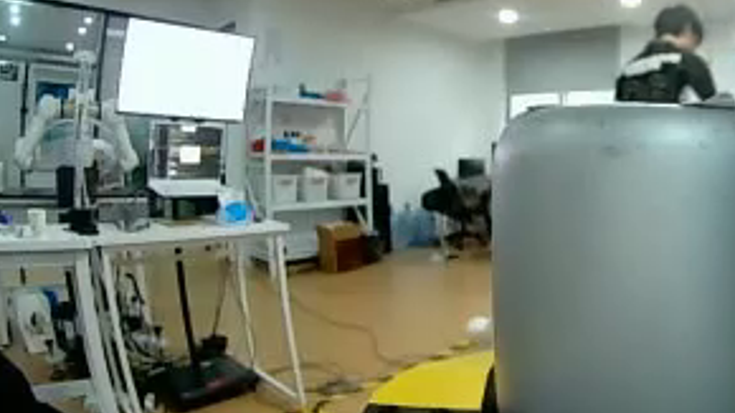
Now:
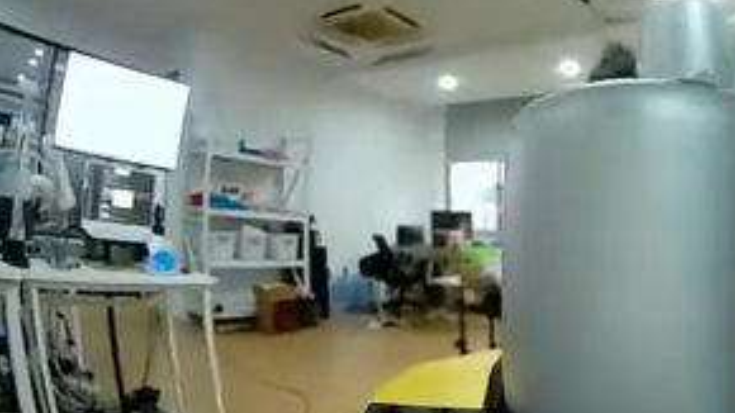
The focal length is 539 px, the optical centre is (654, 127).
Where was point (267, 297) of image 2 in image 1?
[330, 237]
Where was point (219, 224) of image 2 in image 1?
[281, 168]
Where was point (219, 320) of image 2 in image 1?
[286, 263]
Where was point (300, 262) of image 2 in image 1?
[362, 200]
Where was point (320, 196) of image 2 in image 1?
[382, 133]
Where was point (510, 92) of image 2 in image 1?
[571, 24]
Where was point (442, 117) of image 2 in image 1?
[503, 49]
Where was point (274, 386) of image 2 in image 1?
[342, 324]
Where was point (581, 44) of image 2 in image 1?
out of view
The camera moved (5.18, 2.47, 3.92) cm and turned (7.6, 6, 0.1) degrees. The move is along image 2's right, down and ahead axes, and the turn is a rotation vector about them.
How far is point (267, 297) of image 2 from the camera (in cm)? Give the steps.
In image 1: (330, 237)
Lens distortion: too large to triangulate
Depth by eye ≈ 327.6 cm
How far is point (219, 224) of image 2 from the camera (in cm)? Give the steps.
In image 1: (281, 168)
Lens distortion: too large to triangulate
Depth by eye ≈ 331.4 cm
